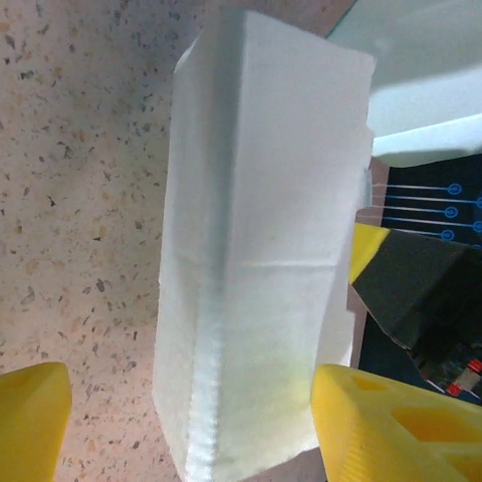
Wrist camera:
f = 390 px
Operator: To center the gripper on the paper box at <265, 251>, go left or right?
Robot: Right.
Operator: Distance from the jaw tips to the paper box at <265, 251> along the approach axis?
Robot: ~0.011 m.
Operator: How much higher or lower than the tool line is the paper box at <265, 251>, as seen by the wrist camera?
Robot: 0.030 m up.
